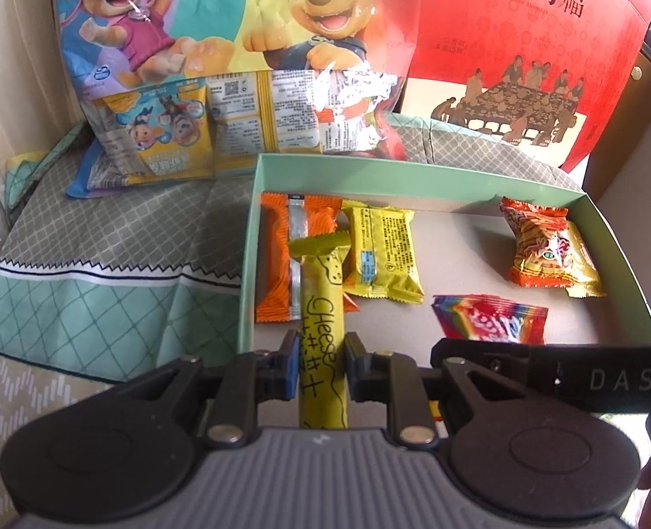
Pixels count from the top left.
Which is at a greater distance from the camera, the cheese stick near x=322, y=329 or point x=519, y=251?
It's point x=519, y=251.
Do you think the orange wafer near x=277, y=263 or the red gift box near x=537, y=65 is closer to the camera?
Pretty sure it's the orange wafer.
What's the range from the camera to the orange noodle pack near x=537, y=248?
Somewhere near 25.0 centimetres.
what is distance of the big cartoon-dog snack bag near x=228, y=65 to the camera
Close to 23.0 centimetres.
